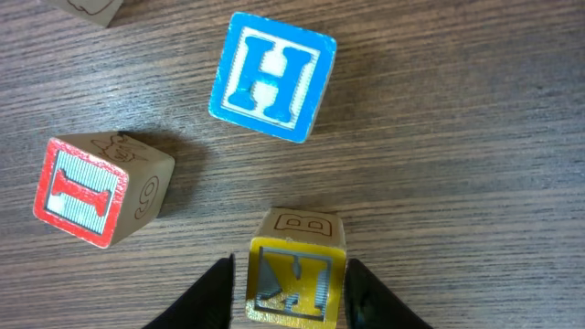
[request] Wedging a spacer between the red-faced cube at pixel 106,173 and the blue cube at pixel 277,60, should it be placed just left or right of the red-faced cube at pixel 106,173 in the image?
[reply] right
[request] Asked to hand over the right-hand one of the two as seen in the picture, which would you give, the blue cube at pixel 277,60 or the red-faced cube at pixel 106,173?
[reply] the blue cube
